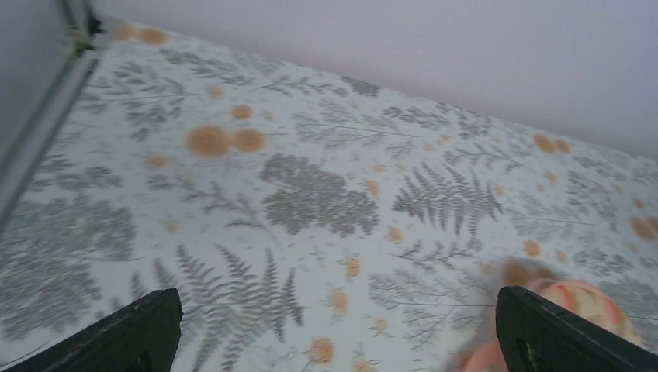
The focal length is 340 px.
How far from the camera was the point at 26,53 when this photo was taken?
31.2 cm

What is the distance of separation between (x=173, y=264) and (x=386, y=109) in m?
0.31

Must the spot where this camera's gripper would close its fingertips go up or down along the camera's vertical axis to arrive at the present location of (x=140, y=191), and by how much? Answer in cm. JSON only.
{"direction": "up", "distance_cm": 2.9}

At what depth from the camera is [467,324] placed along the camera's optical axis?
320 millimetres

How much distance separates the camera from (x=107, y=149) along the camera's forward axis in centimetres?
29.7

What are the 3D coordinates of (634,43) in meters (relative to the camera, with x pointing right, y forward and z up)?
(0.380, 0.416, 0.177)

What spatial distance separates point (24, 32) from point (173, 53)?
0.414 ft

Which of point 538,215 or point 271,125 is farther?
point 538,215

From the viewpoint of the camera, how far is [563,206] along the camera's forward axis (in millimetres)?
457

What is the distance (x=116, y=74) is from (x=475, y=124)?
0.46 metres

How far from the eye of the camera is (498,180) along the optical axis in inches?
17.45

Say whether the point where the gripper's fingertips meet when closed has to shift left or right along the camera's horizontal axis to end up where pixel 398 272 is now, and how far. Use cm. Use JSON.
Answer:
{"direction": "right", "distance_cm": 6.4}

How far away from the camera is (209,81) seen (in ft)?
1.23

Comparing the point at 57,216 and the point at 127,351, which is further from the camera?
the point at 57,216

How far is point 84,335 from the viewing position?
6.5 centimetres

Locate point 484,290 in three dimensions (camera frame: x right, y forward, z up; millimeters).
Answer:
(160, 347, -109)

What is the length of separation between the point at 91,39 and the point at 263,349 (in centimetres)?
37.4

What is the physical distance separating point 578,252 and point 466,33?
30.8 cm

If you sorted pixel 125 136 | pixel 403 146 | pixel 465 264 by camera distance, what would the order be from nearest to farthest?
pixel 125 136 < pixel 465 264 < pixel 403 146

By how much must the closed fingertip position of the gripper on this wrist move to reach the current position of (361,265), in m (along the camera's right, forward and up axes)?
(0.027, 0.222, -0.041)

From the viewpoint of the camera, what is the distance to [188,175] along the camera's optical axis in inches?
12.16

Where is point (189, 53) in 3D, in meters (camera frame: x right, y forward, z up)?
(-0.163, 0.387, 0.152)

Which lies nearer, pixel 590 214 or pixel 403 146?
pixel 403 146

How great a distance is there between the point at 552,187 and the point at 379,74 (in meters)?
0.29

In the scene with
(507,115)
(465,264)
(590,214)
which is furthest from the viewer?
(507,115)

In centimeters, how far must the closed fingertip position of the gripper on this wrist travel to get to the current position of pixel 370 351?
21.4

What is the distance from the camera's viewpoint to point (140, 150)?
0.31m
